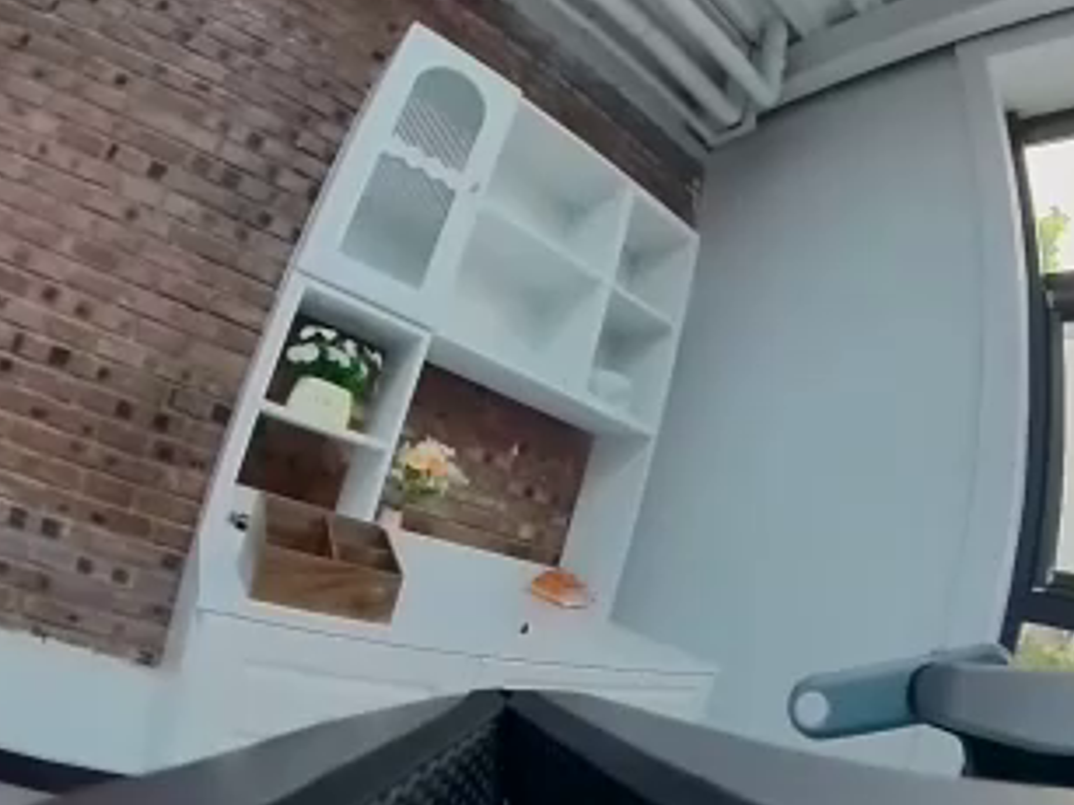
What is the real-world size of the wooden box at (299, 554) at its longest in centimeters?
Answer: 20
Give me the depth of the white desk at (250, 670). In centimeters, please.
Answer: 57
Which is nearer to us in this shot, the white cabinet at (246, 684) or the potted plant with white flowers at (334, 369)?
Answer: white cabinet
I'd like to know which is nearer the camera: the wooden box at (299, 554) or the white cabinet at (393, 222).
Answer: wooden box
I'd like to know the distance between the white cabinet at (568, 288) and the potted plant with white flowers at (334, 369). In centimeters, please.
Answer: 70
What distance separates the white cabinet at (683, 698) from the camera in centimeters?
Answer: 101
